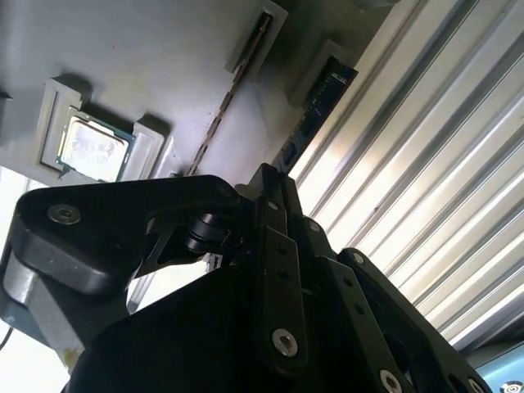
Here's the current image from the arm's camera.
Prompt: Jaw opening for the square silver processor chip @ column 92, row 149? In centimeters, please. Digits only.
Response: 3.5

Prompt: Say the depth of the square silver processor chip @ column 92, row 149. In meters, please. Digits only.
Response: 0.180

